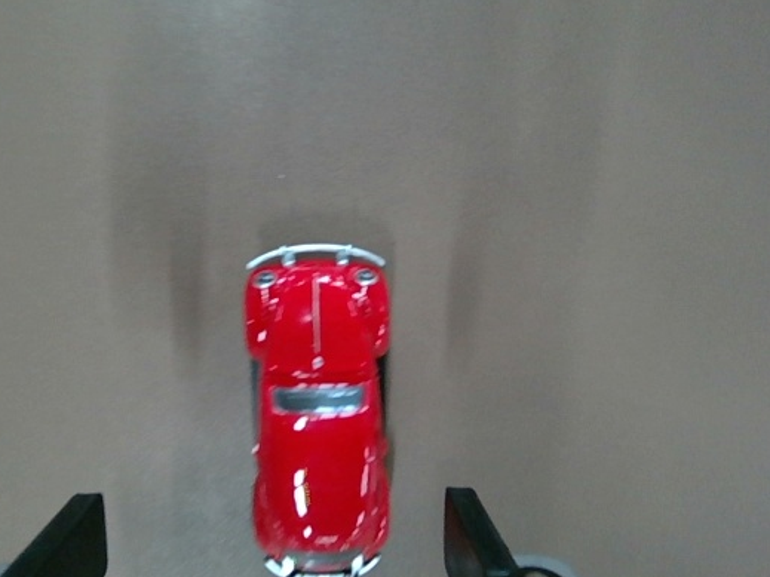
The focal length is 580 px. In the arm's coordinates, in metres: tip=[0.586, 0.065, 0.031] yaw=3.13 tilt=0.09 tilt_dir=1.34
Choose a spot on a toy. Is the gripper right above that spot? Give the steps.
Toy: pixel (318, 420)
Spot straight below the gripper: (280, 489)
Error right in the image ≈ 0.012 m
Error up in the image ≈ 0.021 m
Image right, in the arm's axes = (cos(yaw), sin(yaw)) = (cos(3.13), sin(3.13)) = (-1.000, 0.012)
Image up, in the arm's axes = (-sin(yaw), cos(yaw)) = (-0.012, -1.000)
Move = error right × image right + error up × image up = 0.012 × (-1.000, 0.012) + 0.021 × (-0.012, -1.000) = (-0.012, -0.021) m
Target = tip + move = (0.586, 0.065) + (-0.012, -0.021) = (0.574, 0.044) m
Length of the move = √((-0.012)² + (-0.021)²) = 0.024 m
Lined up (within 0.02 m)? 0.024 ≥ 0.02, so no
